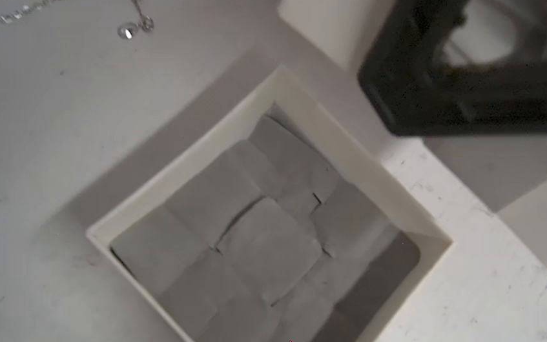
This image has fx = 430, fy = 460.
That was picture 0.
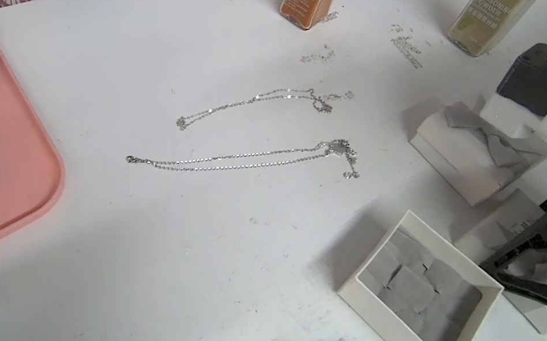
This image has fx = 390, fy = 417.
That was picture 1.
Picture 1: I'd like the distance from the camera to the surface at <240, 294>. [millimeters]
270 mm.
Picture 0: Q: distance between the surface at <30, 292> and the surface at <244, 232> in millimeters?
About 66 mm.
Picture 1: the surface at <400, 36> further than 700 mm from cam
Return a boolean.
false
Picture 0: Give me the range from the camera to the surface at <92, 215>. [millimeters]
I'd say 141 mm.
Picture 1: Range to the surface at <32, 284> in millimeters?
The camera is 231 mm from the surface at <32, 284>.
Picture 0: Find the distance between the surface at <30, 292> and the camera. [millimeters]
The depth is 129 mm.
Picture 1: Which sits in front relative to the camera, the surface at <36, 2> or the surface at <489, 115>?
The surface at <489, 115>, by the look of it.
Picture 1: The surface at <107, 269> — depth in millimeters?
I'd say 251 mm.
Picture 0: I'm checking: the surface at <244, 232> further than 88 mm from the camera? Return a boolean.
true
